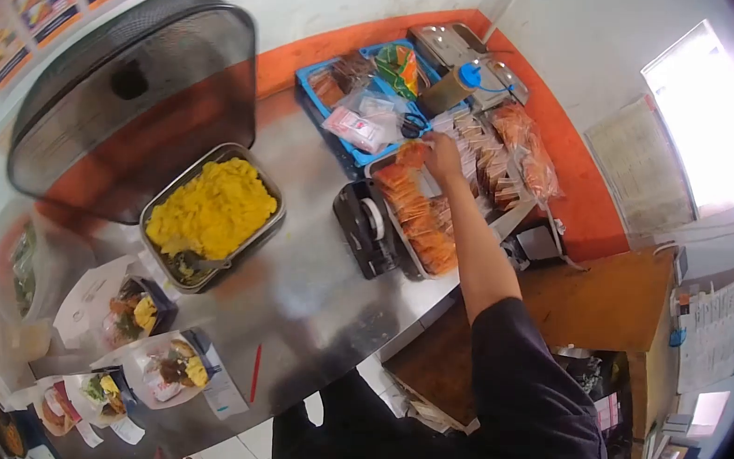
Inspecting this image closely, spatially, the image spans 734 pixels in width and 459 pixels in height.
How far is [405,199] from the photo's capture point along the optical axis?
2.021 ft

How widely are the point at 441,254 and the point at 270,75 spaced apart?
22.89 inches

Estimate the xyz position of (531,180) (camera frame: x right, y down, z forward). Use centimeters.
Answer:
(52.0, -14.5, 78.5)

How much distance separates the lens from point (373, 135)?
0.625 metres

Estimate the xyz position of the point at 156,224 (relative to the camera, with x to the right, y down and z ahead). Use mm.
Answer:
(-427, -6, 470)

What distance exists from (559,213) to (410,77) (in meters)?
0.820

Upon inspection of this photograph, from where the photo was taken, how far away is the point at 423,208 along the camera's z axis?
632 millimetres

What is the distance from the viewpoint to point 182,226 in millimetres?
488

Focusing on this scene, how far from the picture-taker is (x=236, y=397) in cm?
48.4

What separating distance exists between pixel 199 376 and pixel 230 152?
47.9 cm

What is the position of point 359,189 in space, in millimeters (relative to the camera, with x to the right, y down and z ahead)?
(-15, -80, 565)

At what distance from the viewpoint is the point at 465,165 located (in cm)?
69.7

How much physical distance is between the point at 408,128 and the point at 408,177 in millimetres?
137

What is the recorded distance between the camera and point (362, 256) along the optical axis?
58.6cm

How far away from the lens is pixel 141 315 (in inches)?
16.79

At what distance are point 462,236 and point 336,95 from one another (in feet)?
1.604

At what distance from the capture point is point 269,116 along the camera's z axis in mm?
761

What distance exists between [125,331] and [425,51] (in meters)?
1.105
